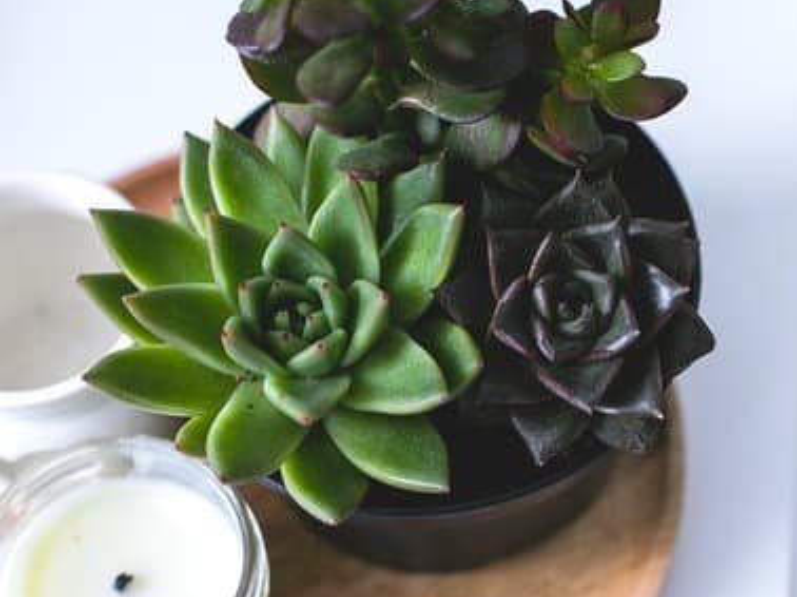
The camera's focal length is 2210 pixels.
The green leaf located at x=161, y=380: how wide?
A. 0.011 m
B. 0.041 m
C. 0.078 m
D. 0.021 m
D

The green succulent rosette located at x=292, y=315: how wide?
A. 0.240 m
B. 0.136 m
B

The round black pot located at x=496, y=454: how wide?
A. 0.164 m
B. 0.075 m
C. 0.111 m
A

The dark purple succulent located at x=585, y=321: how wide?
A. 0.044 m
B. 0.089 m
B

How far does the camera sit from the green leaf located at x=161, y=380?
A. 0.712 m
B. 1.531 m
A

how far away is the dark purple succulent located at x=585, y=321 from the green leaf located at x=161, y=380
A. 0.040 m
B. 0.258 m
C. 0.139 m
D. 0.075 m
C

